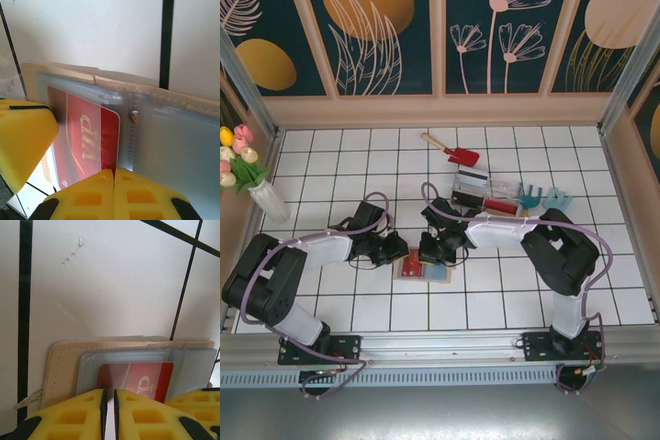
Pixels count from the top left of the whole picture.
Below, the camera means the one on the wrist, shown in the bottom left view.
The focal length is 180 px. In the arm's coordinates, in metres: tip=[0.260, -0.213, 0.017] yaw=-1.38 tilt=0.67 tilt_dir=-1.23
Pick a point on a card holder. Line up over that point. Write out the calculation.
Card holder: pixel (62, 366)
Where the gripper would land: (108, 395)
Error right in the image ≈ -0.021 m
Error up in the image ≈ 0.022 m
Image right, in the arm's axes = (cos(yaw), sin(yaw)) = (cos(-1.38), sin(-1.38)) = (0.190, -0.982)
Image up, in the arm's axes = (-sin(yaw), cos(yaw)) = (0.982, 0.190)
Move = error right × image right + error up × image up = -0.021 × (0.190, -0.982) + 0.022 × (0.982, 0.190) = (0.018, 0.025) m
Goal = tip + move = (0.260, -0.213) + (0.018, 0.025) = (0.278, -0.188) m
Length of the move = √(0.018² + 0.025²) = 0.031 m
Lined up to begin with (within 0.02 m)? 0.031 ≥ 0.02, so no
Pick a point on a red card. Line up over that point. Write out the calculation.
Red card: pixel (138, 378)
Where the gripper would land: (108, 395)
Error right in the image ≈ 0.020 m
Error up in the image ≈ 0.003 m
Image right, in the arm's axes = (cos(yaw), sin(yaw)) = (cos(-1.38), sin(-1.38)) = (0.190, -0.982)
Image up, in the arm's axes = (-sin(yaw), cos(yaw)) = (0.982, 0.190)
Move = error right × image right + error up × image up = 0.020 × (0.190, -0.982) + 0.003 × (0.982, 0.190) = (0.007, -0.019) m
Goal = tip + move = (0.260, -0.213) + (0.007, -0.019) = (0.267, -0.232) m
Length of the move = √(0.007² + (-0.019)²) = 0.02025 m
Lined up to begin with (within 0.02 m)? 0.02025 ≥ 0.02, so no
